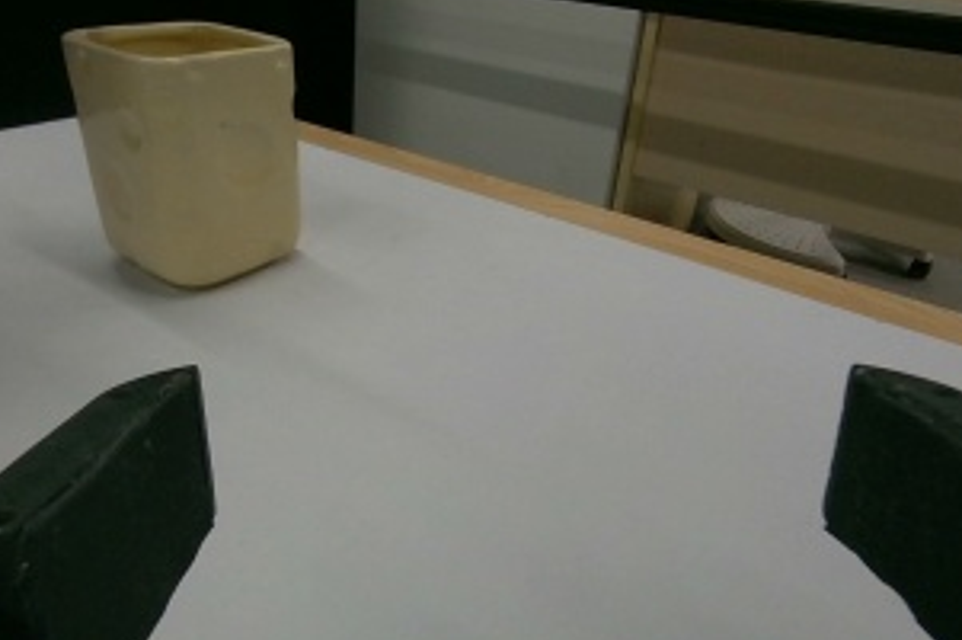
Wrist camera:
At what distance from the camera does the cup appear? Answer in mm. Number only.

302

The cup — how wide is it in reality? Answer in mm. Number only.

97

